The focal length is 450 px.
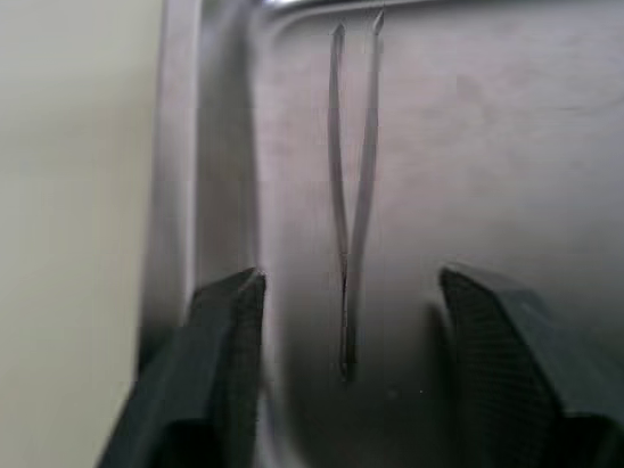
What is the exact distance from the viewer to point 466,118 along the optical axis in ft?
0.424

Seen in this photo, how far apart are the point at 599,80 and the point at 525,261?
62 millimetres

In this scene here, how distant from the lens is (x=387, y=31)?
141mm

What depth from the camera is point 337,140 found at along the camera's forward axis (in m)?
0.130

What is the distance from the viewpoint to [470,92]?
133 mm

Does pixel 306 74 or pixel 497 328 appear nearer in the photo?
pixel 497 328

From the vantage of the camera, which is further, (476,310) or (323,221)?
(323,221)

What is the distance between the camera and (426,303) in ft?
0.346

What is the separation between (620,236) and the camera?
0.110 meters

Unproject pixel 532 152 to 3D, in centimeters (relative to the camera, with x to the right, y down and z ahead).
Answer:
(6.1, -2.3, 12.2)

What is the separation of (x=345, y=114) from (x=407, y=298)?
5.8 centimetres

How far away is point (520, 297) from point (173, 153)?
0.085 meters

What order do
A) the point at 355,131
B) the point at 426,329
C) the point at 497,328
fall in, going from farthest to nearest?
the point at 355,131 > the point at 426,329 > the point at 497,328

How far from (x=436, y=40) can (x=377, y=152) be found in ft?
0.142

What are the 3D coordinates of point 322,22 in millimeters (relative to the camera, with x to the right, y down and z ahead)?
(4, -69, 145)

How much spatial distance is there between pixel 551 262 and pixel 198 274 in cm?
8.3

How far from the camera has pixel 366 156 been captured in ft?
0.416

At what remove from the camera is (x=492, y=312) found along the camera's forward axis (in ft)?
0.244

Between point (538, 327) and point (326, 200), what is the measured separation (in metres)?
0.067

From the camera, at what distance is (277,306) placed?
0.357ft

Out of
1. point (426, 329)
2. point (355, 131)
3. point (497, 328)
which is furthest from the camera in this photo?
point (355, 131)

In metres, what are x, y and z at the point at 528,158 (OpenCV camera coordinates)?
(0.060, -0.021, 0.122)
